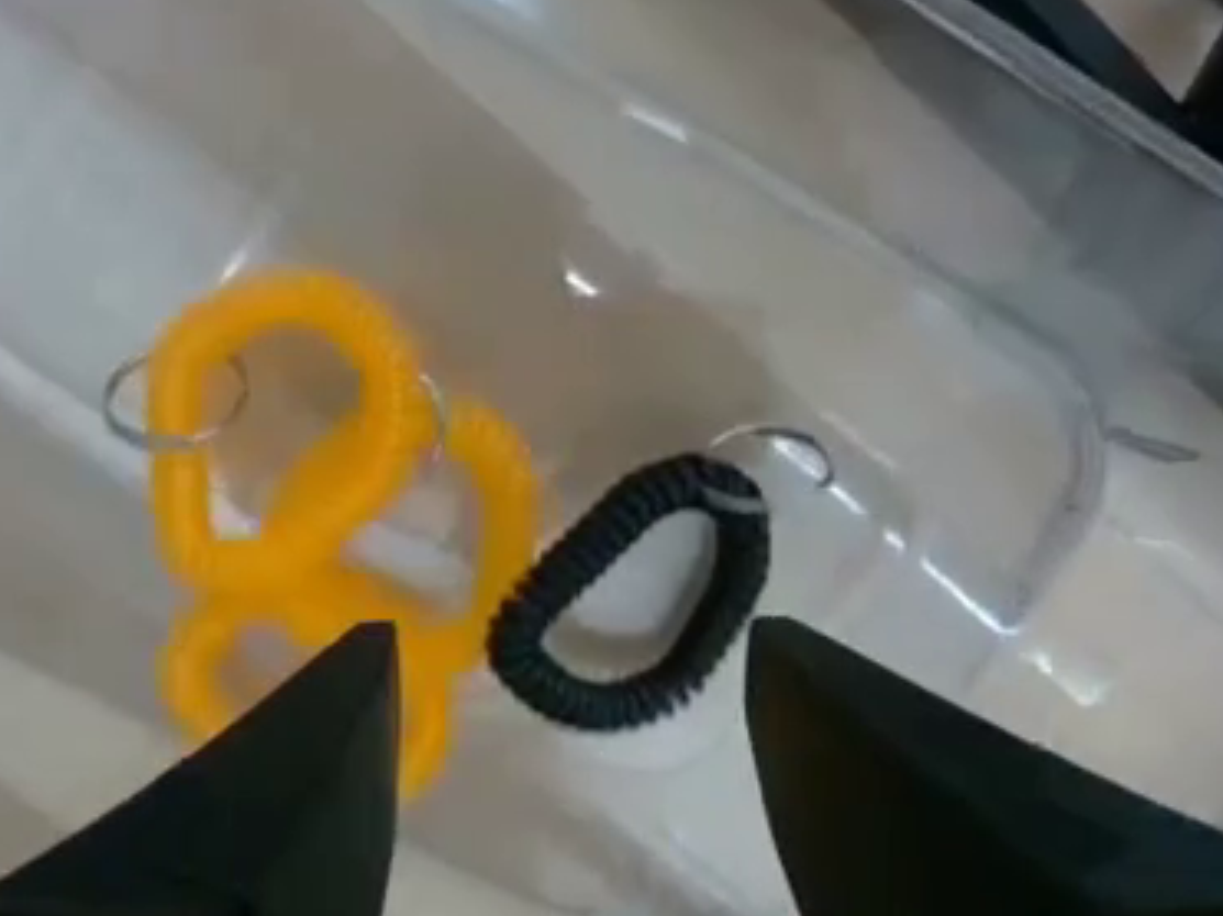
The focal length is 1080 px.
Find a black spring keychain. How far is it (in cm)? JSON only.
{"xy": [690, 482], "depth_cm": 20.6}
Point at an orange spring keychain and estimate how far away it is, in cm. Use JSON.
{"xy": [275, 581], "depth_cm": 20.5}
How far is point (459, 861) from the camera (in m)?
0.225
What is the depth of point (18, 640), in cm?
21.2
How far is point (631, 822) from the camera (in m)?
0.224
